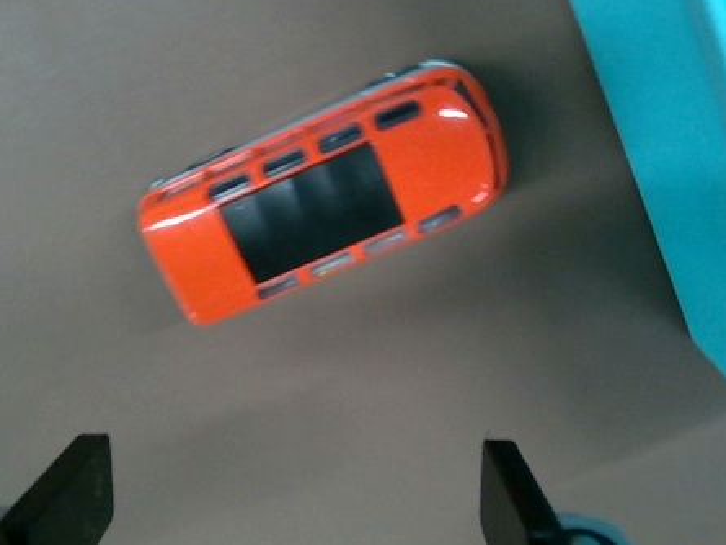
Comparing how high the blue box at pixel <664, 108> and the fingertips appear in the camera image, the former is higher.
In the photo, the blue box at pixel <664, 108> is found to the right of the gripper.
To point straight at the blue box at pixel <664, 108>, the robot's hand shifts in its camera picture up.
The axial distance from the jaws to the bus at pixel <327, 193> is 3 cm.
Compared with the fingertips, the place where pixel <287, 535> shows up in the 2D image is lower.
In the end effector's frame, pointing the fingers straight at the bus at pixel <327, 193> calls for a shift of 1 cm to the right and 7 cm up.
